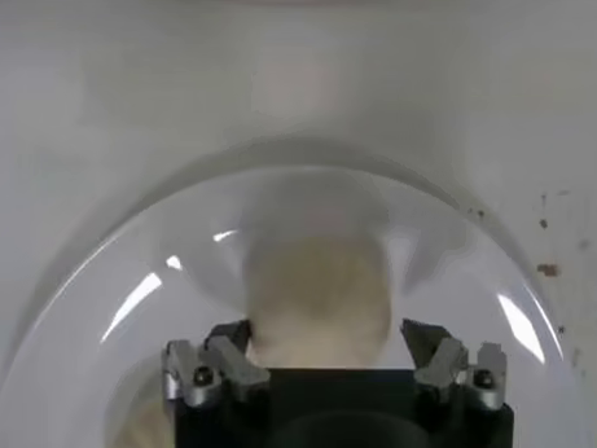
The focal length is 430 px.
i need the depth for the baozi at (317, 291)
Use inches. Round it. 9 inches.
Camera-wise, the surface at (562, 95) or the surface at (112, 435), which is closer? The surface at (112, 435).
Give the 3D distance separating the surface at (312, 47) and the baozi at (317, 291). Use inches. Round it. 6 inches.
From this vantage point, how far off is the surface at (310, 22) in inches? Round it. 10 inches.
depth from camera for the surface at (312, 47)
Use inches. Round it. 10 inches.
From this vantage point, how far off is the surface at (513, 289) in inches? Round it. 9 inches.
camera to the surface at (286, 145) distance pls
Use inches. Round it. 10 inches.
What's the camera's distance to the surface at (58, 400) in inches? Round it. 9 inches.
